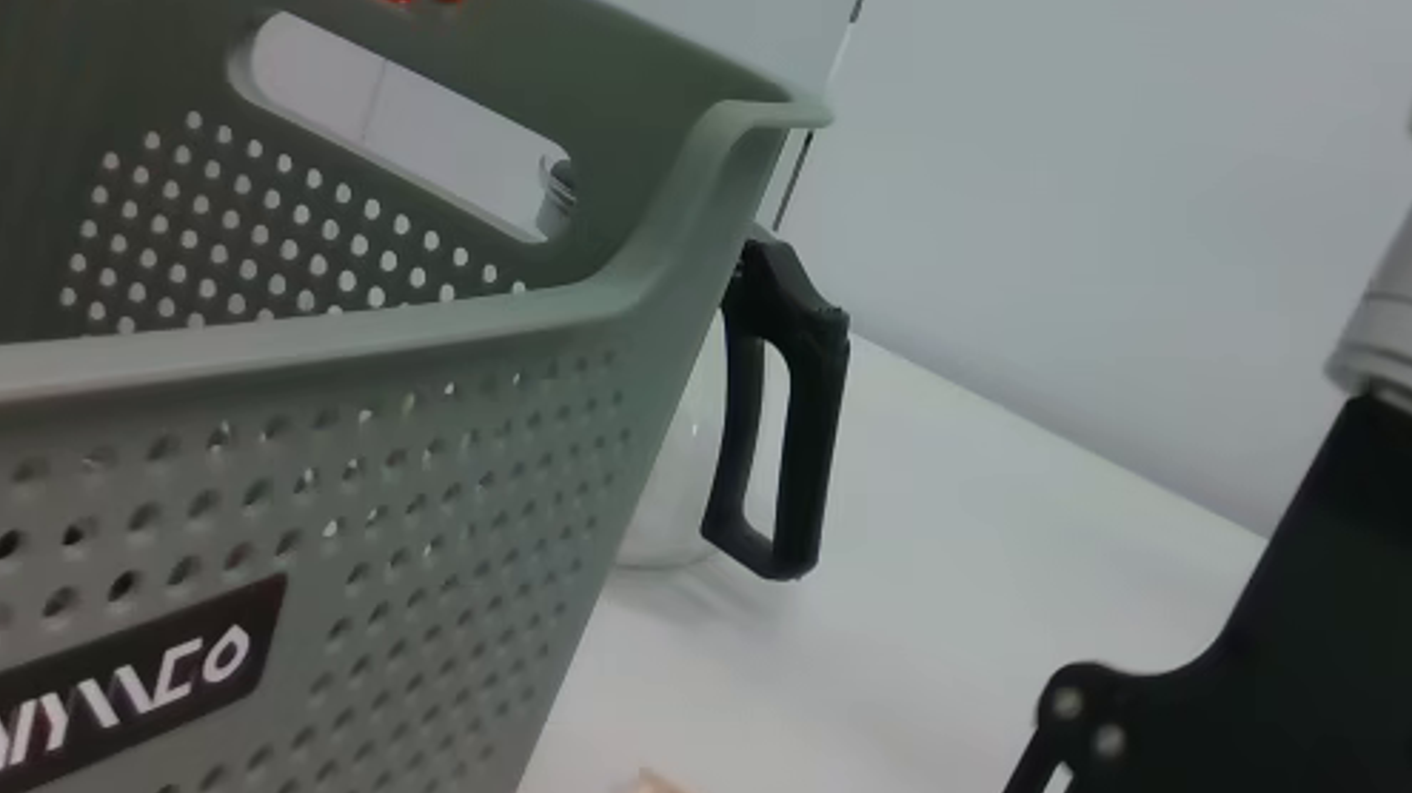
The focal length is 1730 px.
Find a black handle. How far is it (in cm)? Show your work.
Pixel: (774, 306)
Edges: (763, 578), (793, 252)
Size in the image = sqrt((793 - 763)**2 + (578 - 252)**2) = 327 px
Physical size ~ 10.8 cm
Depth = focal length * physical size / size in the image = 1730 * 10.8 / 327 = 57.1 cm
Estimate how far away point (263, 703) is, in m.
0.273
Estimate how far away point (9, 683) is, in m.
0.223
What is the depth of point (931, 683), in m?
0.584
